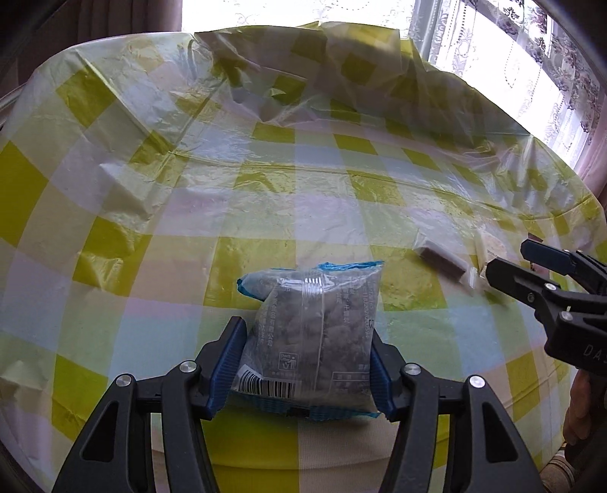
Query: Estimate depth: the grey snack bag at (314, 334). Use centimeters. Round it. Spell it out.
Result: nine centimetres
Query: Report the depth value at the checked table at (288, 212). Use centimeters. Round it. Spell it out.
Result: nineteen centimetres
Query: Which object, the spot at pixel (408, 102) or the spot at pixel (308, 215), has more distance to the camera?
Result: the spot at pixel (408, 102)
